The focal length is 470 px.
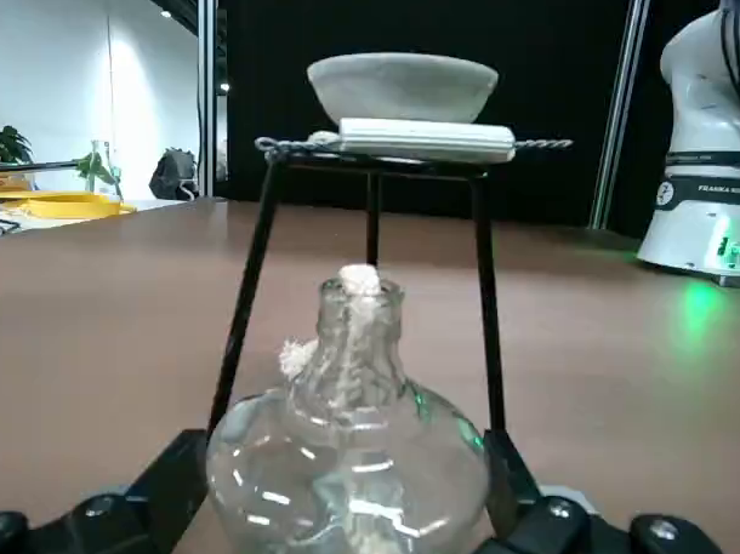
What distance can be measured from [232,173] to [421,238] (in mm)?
706

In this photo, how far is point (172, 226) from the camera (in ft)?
2.667

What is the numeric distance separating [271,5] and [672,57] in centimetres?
97.8

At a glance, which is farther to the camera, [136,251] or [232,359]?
[136,251]

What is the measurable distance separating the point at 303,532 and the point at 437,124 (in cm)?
12.3

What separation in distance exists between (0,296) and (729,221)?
33.95 inches

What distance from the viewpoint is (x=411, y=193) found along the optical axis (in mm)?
1365

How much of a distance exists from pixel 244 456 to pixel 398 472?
0.137 ft

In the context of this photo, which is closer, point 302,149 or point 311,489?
point 311,489

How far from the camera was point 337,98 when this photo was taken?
156 millimetres

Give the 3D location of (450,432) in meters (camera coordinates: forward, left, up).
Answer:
(0.134, -0.023, -0.044)

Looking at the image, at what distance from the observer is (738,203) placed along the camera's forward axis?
2.157 ft

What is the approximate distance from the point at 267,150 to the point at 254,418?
3.28 inches

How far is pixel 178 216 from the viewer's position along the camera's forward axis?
946 mm

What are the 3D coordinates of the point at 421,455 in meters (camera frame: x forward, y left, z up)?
(0.126, -0.014, -0.048)

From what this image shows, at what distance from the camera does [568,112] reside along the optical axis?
128.0cm

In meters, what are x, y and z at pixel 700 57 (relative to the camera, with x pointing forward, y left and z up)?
(0.682, -0.481, 0.320)

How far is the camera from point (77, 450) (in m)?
0.193

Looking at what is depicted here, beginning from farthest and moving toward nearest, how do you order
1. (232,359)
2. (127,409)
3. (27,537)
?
(127,409)
(232,359)
(27,537)

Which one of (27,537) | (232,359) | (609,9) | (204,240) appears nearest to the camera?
(27,537)

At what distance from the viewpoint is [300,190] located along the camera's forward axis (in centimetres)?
134.8

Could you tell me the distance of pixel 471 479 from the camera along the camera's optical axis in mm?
126
